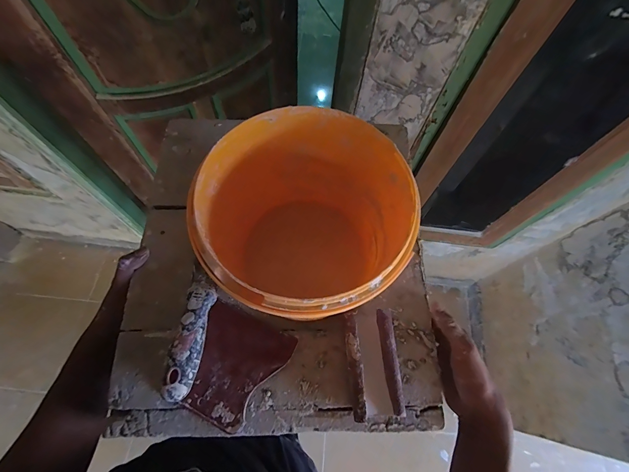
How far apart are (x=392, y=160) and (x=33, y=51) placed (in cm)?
87.9

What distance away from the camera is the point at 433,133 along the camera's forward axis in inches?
24.78

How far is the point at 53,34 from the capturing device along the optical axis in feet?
2.196

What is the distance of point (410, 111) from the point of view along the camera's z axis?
590mm

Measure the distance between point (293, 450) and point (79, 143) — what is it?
996 millimetres

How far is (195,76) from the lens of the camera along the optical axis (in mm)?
936

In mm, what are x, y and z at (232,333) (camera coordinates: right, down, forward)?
(-89, 106, 320)

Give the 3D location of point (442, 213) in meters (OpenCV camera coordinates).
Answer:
(0.393, -0.070, 0.901)

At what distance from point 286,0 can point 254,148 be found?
0.896 metres

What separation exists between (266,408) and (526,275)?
1.152m

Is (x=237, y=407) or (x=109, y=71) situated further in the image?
(x=109, y=71)

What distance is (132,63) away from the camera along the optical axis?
2.642ft

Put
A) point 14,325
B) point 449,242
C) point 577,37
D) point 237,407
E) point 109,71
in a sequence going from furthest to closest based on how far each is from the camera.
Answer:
point 14,325 > point 449,242 > point 109,71 > point 577,37 > point 237,407

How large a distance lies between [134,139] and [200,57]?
0.344 meters

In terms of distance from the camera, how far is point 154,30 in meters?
0.769

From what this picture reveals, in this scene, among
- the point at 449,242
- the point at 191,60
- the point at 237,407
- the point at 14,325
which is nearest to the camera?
the point at 237,407

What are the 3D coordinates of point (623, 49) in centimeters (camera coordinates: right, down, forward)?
(47.2, -28.5, 45.0)

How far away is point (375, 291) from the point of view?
190 mm

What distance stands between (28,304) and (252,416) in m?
1.593

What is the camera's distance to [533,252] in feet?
3.446

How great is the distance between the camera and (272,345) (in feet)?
1.026

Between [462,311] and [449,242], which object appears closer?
[449,242]

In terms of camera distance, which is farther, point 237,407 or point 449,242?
point 449,242
